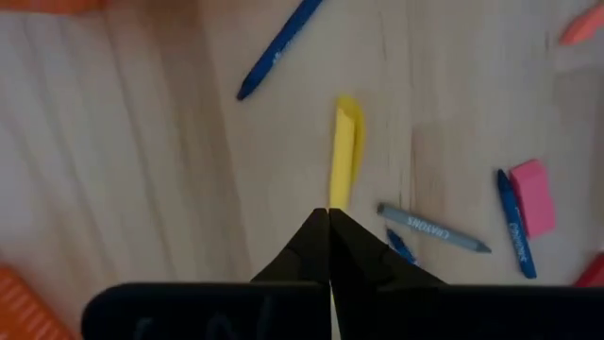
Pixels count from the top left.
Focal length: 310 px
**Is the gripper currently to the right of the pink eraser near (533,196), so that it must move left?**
no

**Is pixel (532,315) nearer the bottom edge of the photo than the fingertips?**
yes

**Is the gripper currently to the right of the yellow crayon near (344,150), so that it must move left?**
no

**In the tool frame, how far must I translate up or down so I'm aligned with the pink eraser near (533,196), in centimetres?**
down by 2.8 centimetres

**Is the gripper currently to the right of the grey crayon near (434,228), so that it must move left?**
no

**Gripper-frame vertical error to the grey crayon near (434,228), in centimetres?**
down by 4.5 centimetres

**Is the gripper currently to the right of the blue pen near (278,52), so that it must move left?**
yes

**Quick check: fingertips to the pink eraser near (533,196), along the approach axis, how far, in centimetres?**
8.7 centimetres

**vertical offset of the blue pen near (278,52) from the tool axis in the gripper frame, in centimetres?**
up by 6.0 centimetres

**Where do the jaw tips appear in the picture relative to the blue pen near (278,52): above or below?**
below

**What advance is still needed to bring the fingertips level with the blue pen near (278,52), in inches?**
3.1 inches

